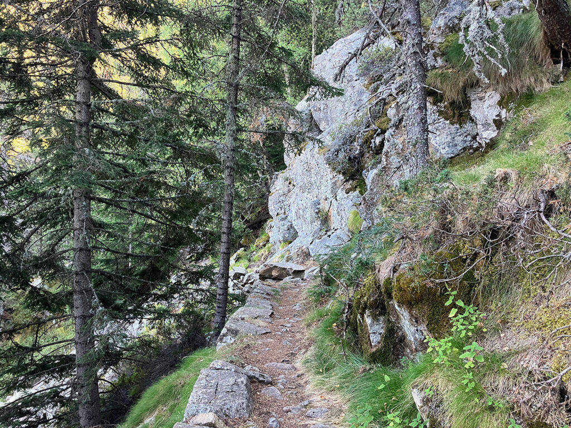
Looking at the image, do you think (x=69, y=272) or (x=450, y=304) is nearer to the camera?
(x=450, y=304)

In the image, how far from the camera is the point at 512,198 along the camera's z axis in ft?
9.84

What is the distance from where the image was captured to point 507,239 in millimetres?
2908

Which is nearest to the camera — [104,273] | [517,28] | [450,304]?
[450,304]

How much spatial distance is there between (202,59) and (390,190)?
21.0ft

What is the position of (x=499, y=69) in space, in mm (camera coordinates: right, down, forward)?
(4435, -2989, 6598)

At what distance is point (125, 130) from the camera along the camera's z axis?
790 cm

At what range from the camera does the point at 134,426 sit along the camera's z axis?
5.62 metres

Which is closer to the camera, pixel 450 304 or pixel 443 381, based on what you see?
pixel 443 381

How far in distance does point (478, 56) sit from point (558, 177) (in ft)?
14.7

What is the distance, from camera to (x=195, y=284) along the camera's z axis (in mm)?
9289

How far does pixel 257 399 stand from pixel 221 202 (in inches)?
215

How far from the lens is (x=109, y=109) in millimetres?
9023

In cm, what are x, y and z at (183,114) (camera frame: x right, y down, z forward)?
(-270, -263, 841)

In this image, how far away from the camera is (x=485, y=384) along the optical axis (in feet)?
7.65

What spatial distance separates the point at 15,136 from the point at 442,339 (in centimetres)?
804

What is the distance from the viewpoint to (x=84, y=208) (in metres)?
6.84

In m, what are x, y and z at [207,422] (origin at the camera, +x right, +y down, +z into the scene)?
(-0.79, 2.11, 3.22)

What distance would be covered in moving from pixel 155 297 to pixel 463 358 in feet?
26.6

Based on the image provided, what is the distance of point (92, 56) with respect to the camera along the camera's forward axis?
676 cm

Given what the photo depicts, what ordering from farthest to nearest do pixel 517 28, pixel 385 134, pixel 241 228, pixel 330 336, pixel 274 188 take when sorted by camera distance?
pixel 274 188, pixel 241 228, pixel 385 134, pixel 517 28, pixel 330 336

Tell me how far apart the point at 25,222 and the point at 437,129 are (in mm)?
9638
